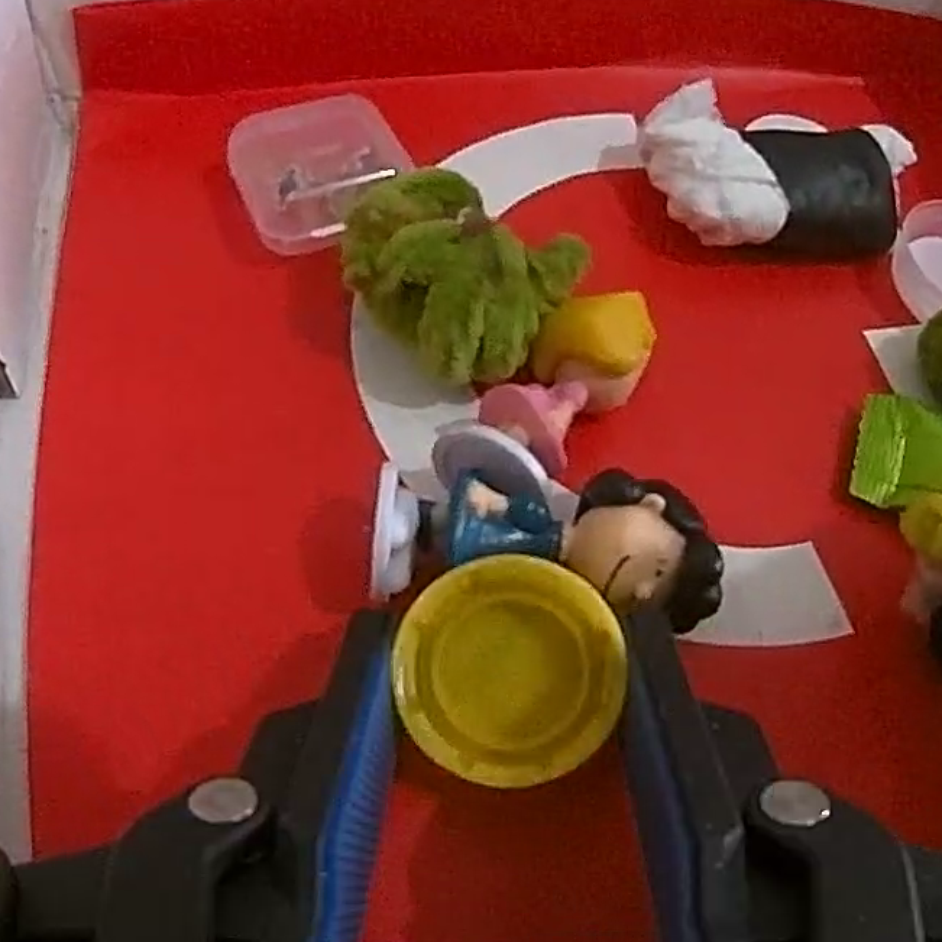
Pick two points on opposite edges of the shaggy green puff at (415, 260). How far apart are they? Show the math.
Physical span ≈ 3.8 cm
Endpoints: (344, 223), (540, 326)
Span in the image = √((540 − 344)² + (326 − 223)²) = 221 px
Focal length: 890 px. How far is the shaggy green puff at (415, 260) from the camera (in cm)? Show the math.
Depth = focal length × physical span / span in the image = 890 × 3.8 / 221 = 15.3 cm
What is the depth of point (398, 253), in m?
0.144
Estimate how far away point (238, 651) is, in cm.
12.8
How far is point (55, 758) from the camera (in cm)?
11.3
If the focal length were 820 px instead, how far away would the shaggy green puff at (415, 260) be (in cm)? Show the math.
Depth = focal length × physical span / span in the image = 820 × 3.8 / 221 = 14.1 cm
